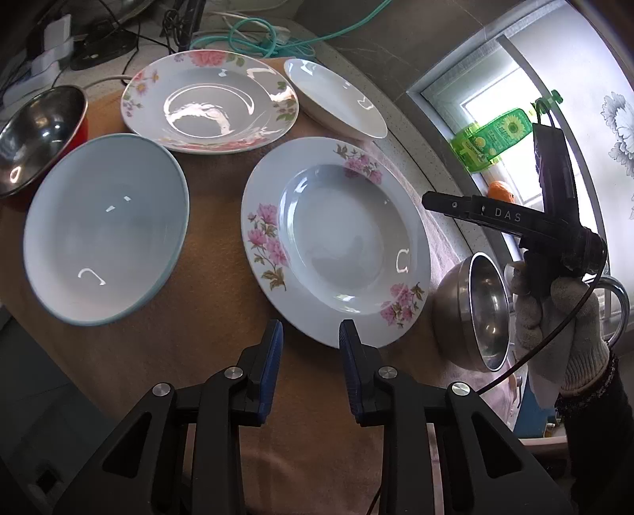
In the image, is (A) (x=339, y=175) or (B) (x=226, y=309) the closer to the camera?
(B) (x=226, y=309)

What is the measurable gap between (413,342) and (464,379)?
0.480 feet

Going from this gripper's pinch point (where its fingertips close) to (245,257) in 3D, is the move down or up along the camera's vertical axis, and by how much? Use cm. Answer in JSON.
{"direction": "up", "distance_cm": 4.0}

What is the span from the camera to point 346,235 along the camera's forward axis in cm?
23.5

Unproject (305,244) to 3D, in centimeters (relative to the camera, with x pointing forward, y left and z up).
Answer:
(20.4, 0.6, 1.6)

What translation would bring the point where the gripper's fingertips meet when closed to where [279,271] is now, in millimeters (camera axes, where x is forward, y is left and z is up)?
(37, 22, 29)

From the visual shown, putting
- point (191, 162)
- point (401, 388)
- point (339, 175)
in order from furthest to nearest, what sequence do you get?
point (339, 175), point (191, 162), point (401, 388)

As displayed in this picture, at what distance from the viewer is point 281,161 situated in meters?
0.193

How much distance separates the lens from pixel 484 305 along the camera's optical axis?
0.871ft

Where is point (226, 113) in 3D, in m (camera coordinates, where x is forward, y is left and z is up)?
(0.204, 0.089, 0.154)

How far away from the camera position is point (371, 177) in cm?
24.7

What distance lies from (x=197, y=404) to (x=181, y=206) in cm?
9.3

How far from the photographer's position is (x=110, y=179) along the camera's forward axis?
0.105 metres

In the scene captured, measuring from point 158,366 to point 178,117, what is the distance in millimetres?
216

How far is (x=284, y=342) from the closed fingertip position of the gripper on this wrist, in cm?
5.5

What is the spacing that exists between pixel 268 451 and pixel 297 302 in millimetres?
120

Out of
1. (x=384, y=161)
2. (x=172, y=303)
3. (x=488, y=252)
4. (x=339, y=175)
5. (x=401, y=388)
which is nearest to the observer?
(x=401, y=388)

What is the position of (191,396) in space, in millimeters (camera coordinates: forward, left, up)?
(66, 41, -45)

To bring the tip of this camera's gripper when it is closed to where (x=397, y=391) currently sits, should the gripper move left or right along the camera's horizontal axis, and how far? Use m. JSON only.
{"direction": "right", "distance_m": 0.027}

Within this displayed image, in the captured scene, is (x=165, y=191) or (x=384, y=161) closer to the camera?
(x=165, y=191)

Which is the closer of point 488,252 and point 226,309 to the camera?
point 226,309

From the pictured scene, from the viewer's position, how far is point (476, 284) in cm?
26.5

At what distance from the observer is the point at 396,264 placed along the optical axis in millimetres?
240

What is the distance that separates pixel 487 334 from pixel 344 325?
267 millimetres

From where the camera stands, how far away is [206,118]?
192 mm

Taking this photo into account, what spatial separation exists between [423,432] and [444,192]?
1.659ft

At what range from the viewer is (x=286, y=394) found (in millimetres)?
164
